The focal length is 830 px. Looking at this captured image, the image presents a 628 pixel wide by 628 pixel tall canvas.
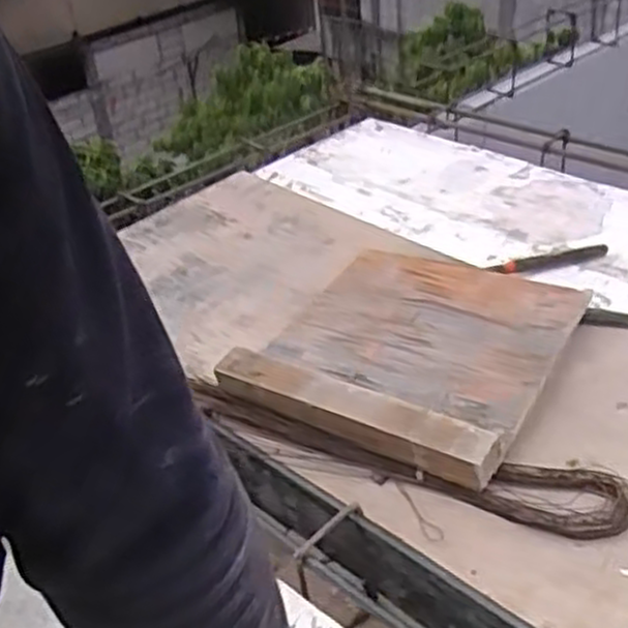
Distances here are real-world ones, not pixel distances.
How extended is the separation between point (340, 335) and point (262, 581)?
490mm

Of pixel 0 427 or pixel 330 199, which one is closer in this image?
pixel 0 427

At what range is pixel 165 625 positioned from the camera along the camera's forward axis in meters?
0.348

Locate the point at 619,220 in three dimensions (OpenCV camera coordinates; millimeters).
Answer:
(383, -117, 1006)

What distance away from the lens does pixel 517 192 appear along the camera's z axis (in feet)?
3.637

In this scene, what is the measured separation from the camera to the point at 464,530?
0.642 meters

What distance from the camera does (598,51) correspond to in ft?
6.230

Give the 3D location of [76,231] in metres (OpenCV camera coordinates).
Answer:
(-0.076, -0.027, 0.270)

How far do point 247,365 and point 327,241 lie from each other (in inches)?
11.69

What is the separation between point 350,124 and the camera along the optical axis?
1403mm

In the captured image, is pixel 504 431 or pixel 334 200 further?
pixel 334 200

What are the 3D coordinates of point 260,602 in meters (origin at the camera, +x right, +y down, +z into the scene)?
(-0.023, 0.125, 0.366)

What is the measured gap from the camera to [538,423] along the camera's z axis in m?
0.755

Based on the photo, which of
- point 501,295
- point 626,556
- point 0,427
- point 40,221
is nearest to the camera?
point 40,221

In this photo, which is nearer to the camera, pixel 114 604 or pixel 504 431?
pixel 114 604

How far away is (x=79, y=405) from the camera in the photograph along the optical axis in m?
0.284

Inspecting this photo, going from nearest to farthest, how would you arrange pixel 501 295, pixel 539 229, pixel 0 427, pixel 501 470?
pixel 0 427, pixel 501 470, pixel 501 295, pixel 539 229

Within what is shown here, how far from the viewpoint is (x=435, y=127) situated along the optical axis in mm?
1318

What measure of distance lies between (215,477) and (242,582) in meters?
0.051

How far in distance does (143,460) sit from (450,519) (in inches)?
15.63

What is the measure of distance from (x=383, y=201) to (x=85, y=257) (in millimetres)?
881

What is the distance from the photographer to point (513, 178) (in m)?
1.146

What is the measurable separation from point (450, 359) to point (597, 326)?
17.1 centimetres
